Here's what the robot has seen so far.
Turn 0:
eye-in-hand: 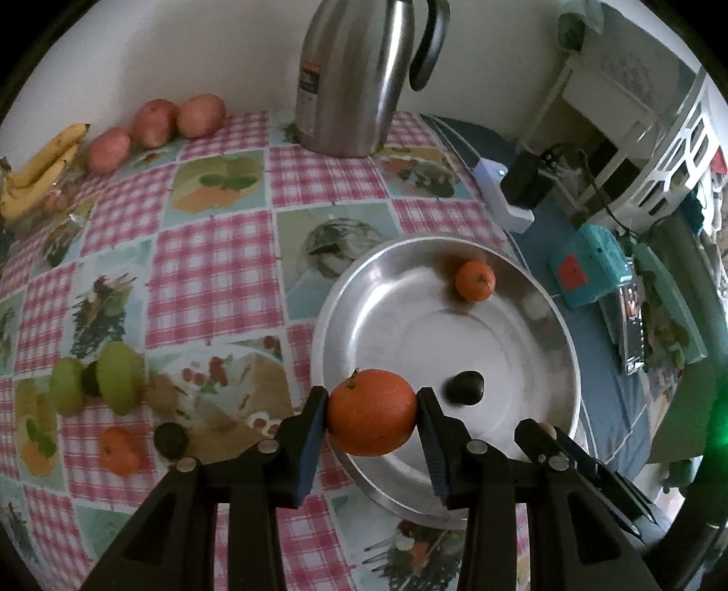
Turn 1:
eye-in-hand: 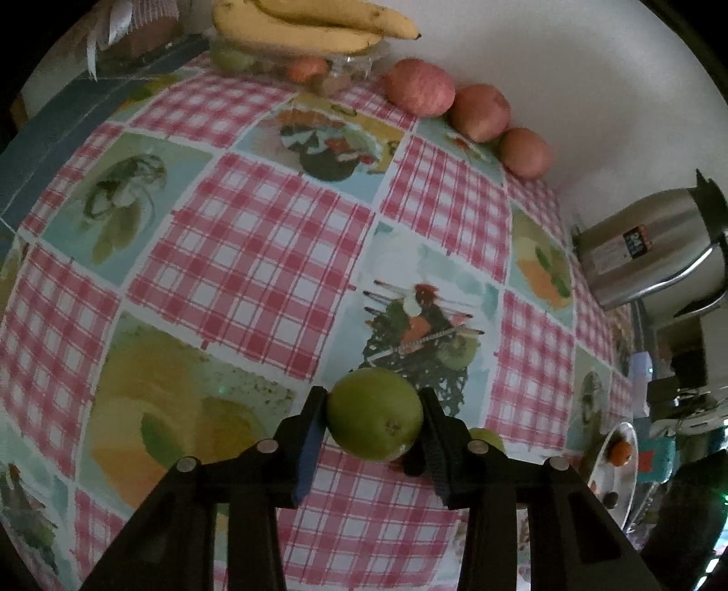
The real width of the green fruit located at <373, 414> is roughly 3.7 cm.
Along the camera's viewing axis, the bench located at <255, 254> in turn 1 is 15.2 cm out.
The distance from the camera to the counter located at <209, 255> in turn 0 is 21.6 cm.
